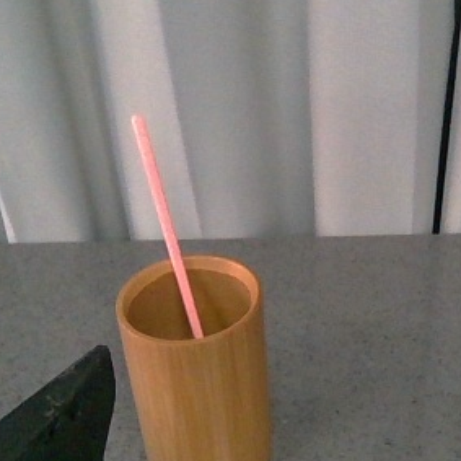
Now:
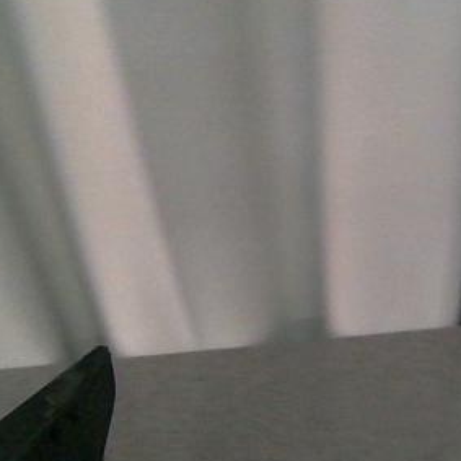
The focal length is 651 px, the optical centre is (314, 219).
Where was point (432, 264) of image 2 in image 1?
[403, 169]
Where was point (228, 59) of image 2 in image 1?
out of view
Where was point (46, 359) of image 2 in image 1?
[77, 236]
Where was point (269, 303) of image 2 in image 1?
[267, 204]
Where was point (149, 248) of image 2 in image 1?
[168, 129]
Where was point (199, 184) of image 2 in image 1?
[211, 77]
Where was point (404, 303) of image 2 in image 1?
[380, 207]
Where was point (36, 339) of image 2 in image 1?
[71, 216]
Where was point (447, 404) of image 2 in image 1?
[407, 283]
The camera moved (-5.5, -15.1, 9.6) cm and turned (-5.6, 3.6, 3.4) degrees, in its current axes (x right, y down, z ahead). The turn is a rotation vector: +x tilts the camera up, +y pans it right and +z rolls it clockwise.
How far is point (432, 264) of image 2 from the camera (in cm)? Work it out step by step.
Match in image 1: (403, 169)
Lens distortion: small
With the camera's turn undone = (403, 169) rotated by (5.6, -3.6, -3.4) degrees = (357, 101)
Disparity in y = 101 − 264 = -163 px
Pixels from centre = 101 − 219 = -118 px
Depth = (focal length × move down − pixels from centre × move ahead) / disparity = (651 × (-15.1) − (-118) × 9.6) / (-163) = (-9830.1 − (-1132.8)) / (-163) = -8697.3 / (-163) = 53.4 cm
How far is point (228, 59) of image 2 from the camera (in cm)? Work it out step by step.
Match in image 1: out of view, so can't triangulate
Depth ≈ 42.1 cm
